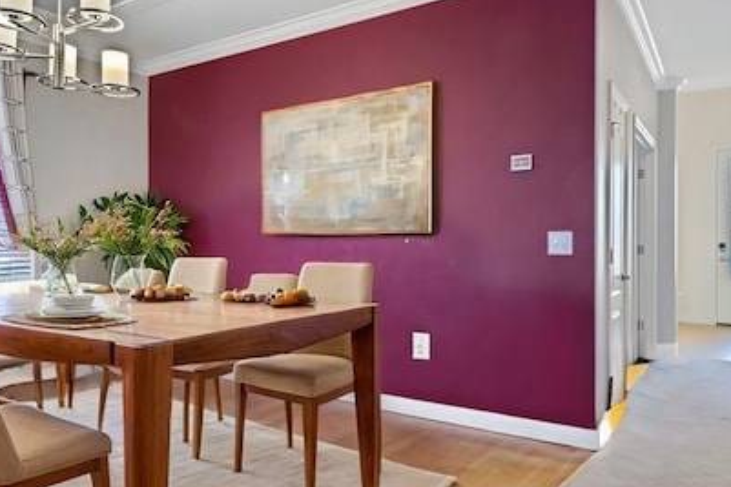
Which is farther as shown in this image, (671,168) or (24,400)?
(671,168)

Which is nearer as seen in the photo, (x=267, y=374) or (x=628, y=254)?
(x=267, y=374)

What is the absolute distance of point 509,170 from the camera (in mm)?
3298

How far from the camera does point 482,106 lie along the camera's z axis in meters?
3.39

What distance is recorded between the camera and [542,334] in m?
3.16

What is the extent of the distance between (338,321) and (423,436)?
1.40m

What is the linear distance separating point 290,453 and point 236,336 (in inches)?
52.7

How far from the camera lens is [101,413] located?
10.1 feet

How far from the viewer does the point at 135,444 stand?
1.37m

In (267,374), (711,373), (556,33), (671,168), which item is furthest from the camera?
(671,168)

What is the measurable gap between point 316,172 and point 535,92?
1.51 m

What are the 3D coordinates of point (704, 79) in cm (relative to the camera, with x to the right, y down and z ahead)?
(337, -162, 603)

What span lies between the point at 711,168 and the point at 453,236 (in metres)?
5.14

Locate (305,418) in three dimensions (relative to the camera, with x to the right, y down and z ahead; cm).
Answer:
(-22, 64, 215)

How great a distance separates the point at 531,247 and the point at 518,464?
113cm

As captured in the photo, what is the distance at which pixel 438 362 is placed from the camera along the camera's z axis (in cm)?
350

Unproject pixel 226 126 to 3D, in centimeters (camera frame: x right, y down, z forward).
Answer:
(-106, -89, 458)

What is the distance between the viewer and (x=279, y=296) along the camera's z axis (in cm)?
218

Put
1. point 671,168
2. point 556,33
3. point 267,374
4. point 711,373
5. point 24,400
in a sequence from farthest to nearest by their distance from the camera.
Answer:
1. point 671,168
2. point 711,373
3. point 24,400
4. point 556,33
5. point 267,374

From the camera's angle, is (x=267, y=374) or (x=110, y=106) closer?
(x=267, y=374)

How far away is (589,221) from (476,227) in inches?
24.5

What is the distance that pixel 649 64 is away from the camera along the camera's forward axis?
4.88 meters

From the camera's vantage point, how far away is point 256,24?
13.7 ft
